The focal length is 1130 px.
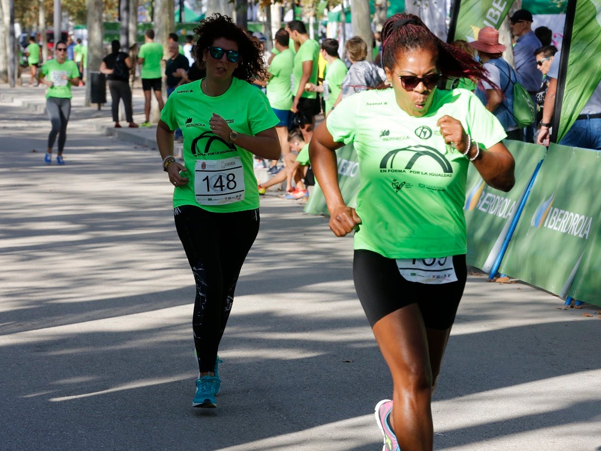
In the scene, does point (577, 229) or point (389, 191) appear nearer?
point (389, 191)

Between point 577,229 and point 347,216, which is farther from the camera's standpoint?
point 577,229

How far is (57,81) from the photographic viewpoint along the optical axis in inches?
697

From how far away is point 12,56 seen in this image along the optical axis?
150ft

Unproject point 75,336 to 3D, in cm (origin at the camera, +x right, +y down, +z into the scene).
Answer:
(-148, 72, 740)

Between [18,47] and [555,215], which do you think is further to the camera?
[18,47]

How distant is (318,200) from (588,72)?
162 inches

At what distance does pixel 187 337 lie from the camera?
7.36 metres

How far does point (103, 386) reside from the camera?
20.4 ft

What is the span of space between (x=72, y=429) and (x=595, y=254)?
14.3 ft

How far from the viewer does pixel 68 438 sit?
17.4 feet

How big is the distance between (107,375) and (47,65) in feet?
39.4

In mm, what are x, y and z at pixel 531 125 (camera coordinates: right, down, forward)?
(2511, -1088, 12316)

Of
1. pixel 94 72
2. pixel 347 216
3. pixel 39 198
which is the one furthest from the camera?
pixel 94 72

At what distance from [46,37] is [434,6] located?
107ft

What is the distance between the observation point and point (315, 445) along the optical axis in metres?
5.21

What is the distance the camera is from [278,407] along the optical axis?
19.1ft

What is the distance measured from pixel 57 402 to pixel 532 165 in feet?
16.5

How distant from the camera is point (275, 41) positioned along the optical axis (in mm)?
16921

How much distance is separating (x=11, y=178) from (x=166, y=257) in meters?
6.91

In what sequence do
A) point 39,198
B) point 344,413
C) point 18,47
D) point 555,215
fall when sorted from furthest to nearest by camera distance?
point 18,47 → point 39,198 → point 555,215 → point 344,413

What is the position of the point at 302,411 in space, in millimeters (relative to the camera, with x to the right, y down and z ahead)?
(8, 949, 5755)

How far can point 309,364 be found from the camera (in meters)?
6.71
